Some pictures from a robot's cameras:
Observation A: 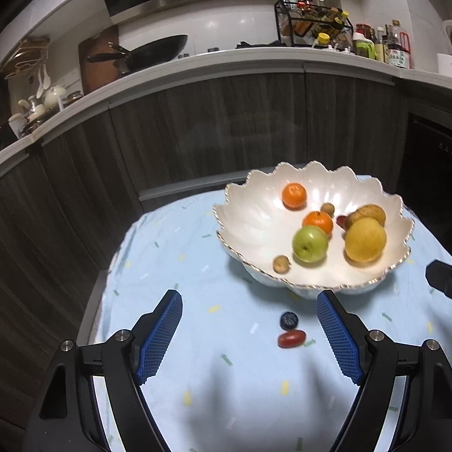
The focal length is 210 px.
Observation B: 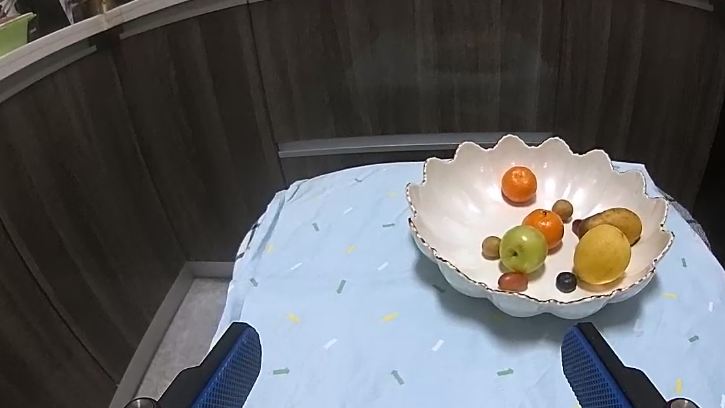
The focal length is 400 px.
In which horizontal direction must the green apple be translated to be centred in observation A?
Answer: left
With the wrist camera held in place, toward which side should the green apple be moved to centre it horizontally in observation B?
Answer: left
